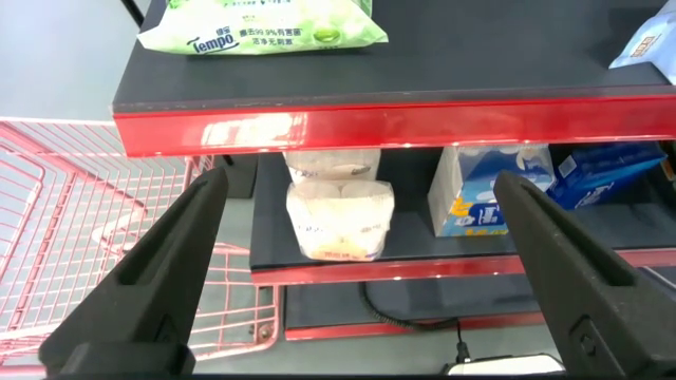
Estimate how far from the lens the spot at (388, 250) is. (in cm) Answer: Approx. 65.2 centimeters.
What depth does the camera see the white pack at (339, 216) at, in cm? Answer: Approx. 51.9 centimeters.
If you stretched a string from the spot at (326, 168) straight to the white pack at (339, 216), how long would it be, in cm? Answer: Approx. 8.3 centimeters.
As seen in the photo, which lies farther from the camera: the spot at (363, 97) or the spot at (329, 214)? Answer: The spot at (329, 214).
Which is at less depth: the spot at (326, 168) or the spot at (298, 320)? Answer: The spot at (326, 168).
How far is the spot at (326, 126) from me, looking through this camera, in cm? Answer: Approx. 28.2 centimeters.
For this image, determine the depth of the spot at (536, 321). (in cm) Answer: Approx. 102.9 centimeters.
